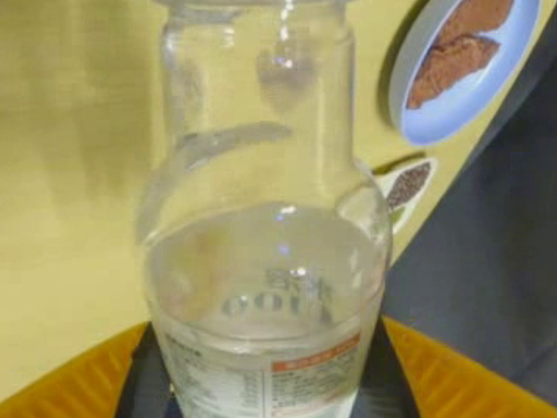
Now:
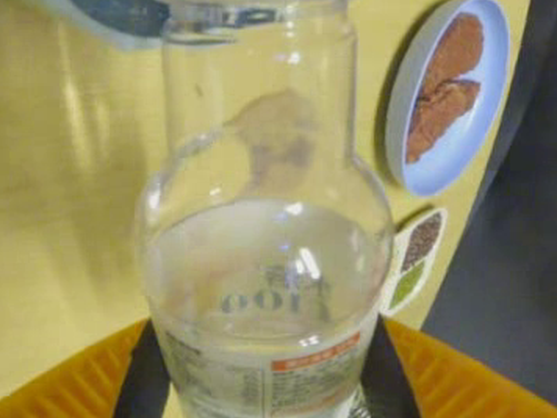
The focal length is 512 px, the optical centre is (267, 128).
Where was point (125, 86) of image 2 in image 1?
[126, 5]
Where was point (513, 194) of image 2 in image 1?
[508, 159]
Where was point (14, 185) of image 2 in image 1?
[5, 86]
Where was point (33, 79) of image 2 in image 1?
out of view
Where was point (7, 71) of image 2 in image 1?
out of view
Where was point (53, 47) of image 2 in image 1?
out of view
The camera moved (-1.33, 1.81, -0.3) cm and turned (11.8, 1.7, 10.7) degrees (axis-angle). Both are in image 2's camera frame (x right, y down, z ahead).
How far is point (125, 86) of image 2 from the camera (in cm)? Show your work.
In image 1: (126, 5)
Lens distortion: too large to triangulate
Depth ~ 27.2 cm
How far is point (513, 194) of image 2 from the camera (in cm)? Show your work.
In image 1: (508, 159)
Lens distortion: too large to triangulate
Depth ~ 73.6 cm
